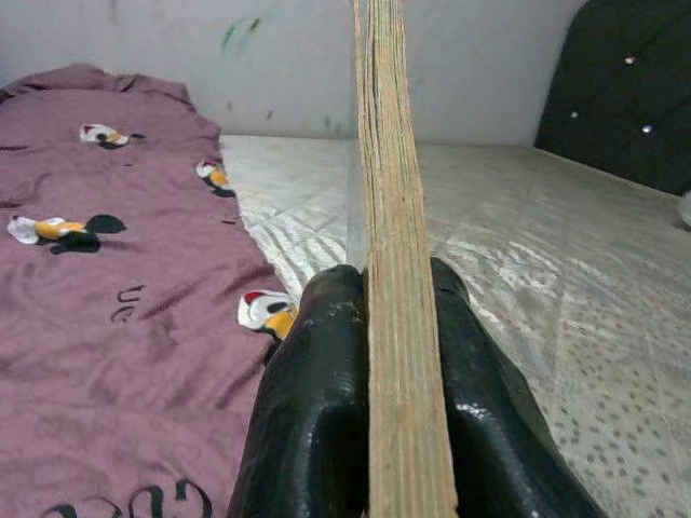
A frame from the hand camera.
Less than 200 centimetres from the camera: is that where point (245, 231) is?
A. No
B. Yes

B.

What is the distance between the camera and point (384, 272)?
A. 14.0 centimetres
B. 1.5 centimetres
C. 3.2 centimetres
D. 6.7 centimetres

D.

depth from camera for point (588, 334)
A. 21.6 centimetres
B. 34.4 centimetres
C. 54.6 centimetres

C.

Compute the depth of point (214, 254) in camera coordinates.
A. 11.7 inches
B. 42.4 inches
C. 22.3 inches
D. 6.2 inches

C.

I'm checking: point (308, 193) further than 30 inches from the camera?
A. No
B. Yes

B.

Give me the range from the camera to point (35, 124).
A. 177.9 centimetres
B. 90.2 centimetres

B.

